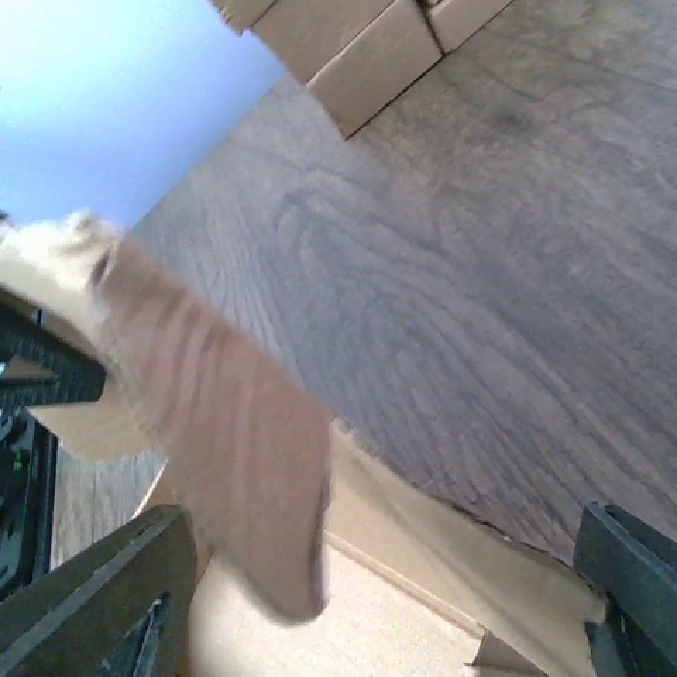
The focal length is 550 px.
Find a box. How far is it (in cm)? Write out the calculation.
Pixel: (397, 50)
Endpoints: (353, 39), (400, 92)
Apparent size = √((400 - 353)² + (92 - 39)²) = 71 px
Real size ≈ 5.1 cm
Distance = focal length × real size / apparent size = 550 × 5.1 / 71 = 39.5 cm
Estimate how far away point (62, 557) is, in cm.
37.4
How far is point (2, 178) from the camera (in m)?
0.589
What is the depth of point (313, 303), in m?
0.349
